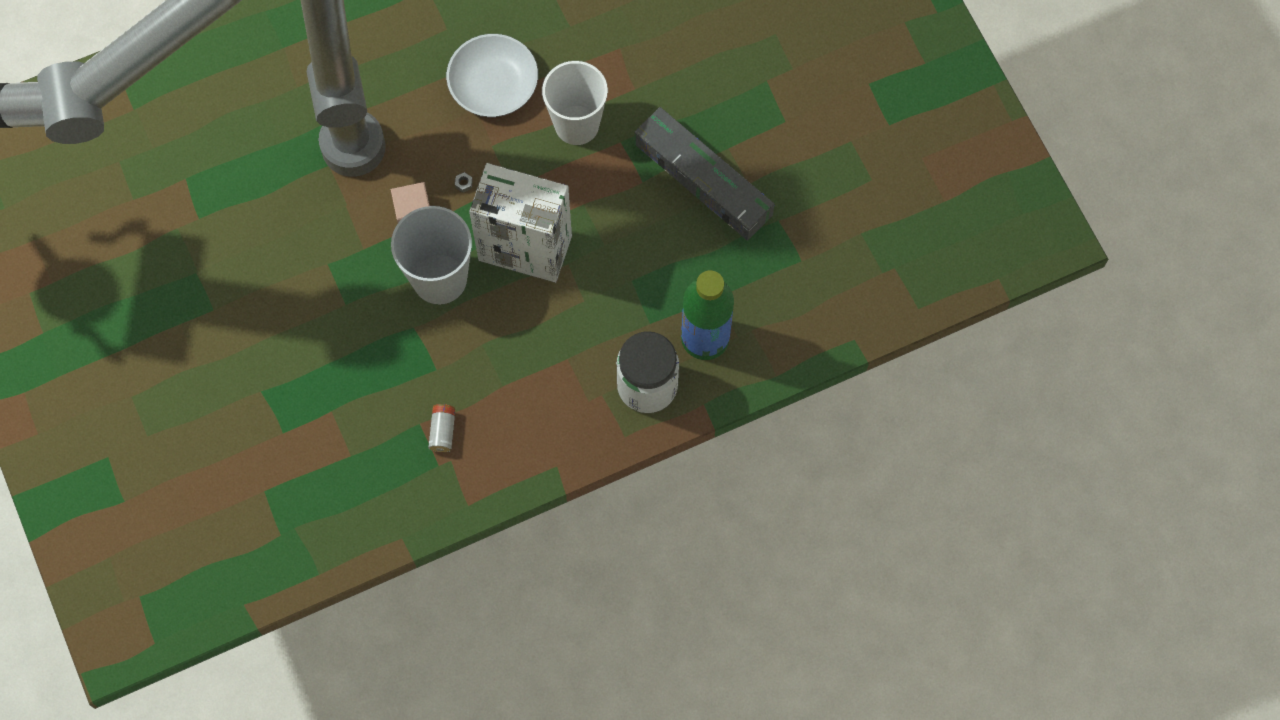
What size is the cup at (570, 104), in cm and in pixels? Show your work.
Real span ≈ 9.5 cm
Endpoints: (562, 139), (582, 62)
Span in the image = √((582 - 562)² + (139 - 62)²) = 80 px
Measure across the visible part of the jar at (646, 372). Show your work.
Real span ≈ 6.8 cm
Endpoints: (617, 372), (678, 372)
Span in the image = 678 - 617 = 61 px
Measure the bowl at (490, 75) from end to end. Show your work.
Real span ≈ 10.9 cm
Endpoints: (447, 75), (537, 75)
Span in the image = 537 - 447 = 90 px
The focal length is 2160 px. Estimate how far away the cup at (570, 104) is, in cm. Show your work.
Distance = focal length · real span / span in the image = 2160 · 9.5 / 80 = 256.5 cm
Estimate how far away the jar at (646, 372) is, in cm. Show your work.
Distance = focal length · real span / span in the image = 2160 · 6.8 / 61 = 240.8 cm
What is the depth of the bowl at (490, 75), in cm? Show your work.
Distance = focal length · real span / span in the image = 2160 · 10.9 / 90 = 261.6 cm
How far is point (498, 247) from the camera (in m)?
2.500
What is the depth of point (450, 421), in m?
2.476
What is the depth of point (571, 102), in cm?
261.6
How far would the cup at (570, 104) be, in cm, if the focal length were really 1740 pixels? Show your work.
Distance = focal length · real span / span in the image = 1740 · 9.5 / 80 = 206.6 cm
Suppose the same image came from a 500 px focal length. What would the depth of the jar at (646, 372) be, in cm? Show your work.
Distance = focal length · real span / span in the image = 500 · 6.8 / 61 = 55.7 cm
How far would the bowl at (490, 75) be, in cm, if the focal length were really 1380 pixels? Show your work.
Distance = focal length · real span / span in the image = 1380 · 10.9 / 90 = 167.1 cm
